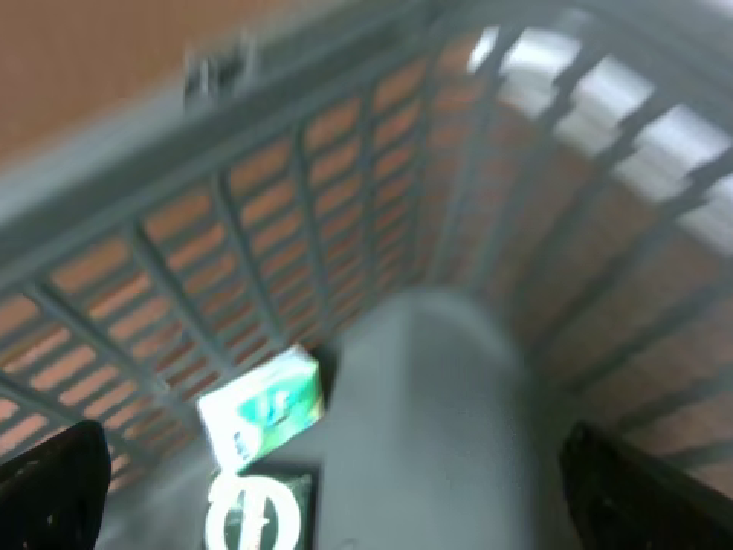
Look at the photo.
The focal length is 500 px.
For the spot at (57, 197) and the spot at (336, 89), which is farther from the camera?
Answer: spot at (336, 89)
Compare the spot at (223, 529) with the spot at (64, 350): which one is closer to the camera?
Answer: spot at (64, 350)
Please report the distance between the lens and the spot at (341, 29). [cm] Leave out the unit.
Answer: 17.9
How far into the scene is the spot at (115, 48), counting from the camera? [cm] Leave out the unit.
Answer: 26.7
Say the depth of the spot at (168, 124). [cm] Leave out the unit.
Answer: 15.6
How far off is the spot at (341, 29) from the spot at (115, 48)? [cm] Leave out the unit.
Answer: 16.3
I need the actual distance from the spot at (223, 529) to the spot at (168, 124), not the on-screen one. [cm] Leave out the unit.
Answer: 24.7
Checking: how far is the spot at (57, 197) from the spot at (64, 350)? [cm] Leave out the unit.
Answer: 7.5
